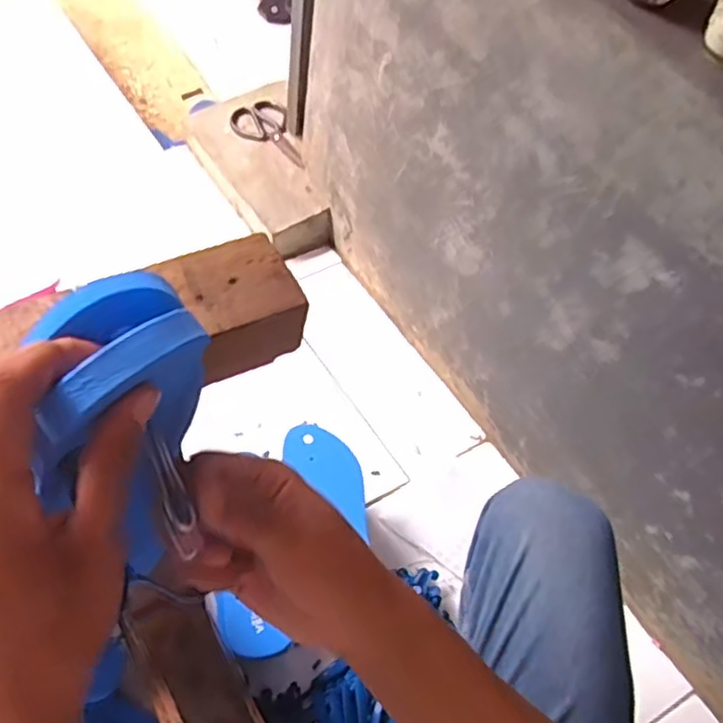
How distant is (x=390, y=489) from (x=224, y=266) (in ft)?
1.993

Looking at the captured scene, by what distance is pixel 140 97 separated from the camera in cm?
156.8

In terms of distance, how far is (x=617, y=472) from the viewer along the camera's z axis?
0.774 m

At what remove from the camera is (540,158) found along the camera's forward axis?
28.87 inches

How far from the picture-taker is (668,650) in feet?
2.622

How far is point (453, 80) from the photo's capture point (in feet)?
2.627

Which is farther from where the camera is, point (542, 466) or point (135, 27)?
point (135, 27)

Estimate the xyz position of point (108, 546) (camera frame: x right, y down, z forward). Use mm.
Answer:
(-91, 66, 227)

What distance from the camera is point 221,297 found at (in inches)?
13.04

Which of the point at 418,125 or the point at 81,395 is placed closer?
the point at 81,395

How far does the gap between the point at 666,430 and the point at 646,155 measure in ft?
0.868

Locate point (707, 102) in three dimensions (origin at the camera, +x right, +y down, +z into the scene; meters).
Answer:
(0.265, -0.195, 0.582)

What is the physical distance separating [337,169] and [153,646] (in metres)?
0.760

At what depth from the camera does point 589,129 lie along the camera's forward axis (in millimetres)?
676

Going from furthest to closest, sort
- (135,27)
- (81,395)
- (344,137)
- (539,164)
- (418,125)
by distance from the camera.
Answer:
(135,27) > (344,137) > (418,125) > (539,164) > (81,395)

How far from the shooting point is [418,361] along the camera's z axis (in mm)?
1036

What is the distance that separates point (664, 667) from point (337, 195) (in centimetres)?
79.8

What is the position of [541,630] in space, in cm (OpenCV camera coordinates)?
(13.3, 20.1, 49.2)

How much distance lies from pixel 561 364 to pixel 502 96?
29.1cm

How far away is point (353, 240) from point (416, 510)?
1.497 feet

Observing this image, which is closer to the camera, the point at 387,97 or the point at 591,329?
the point at 591,329

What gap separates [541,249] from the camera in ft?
2.528

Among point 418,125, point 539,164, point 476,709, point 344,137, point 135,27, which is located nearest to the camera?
point 476,709
